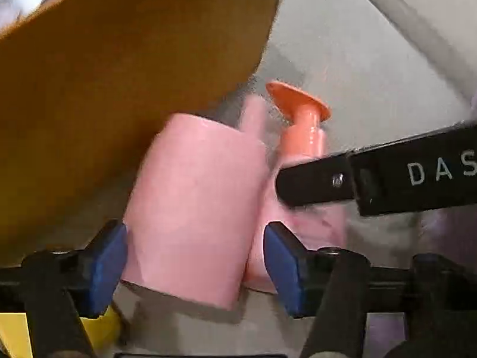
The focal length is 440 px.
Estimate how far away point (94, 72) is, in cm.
13.6
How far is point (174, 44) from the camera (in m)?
0.157
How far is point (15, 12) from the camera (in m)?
0.236
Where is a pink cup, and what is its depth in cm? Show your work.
Position in the image: (190, 217)
Opposite edges: (171, 294), (214, 121)
Size in the image = sqrt((214 - 171)^2 + (294 - 121)^2) = 178 px
True size: about 6.6 cm
Distance from the camera = focal length * true size / size in the image = 440 * 6.6 / 178 = 16.3 cm
